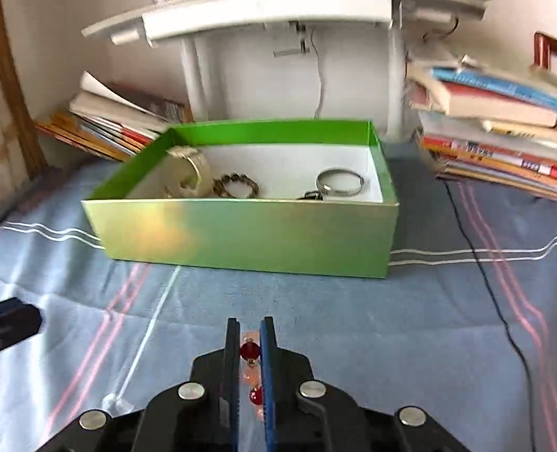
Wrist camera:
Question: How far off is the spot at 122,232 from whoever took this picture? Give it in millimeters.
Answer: approximately 280 mm

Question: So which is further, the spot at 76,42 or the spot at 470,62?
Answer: the spot at 76,42

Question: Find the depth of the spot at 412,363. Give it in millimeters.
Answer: approximately 197 mm

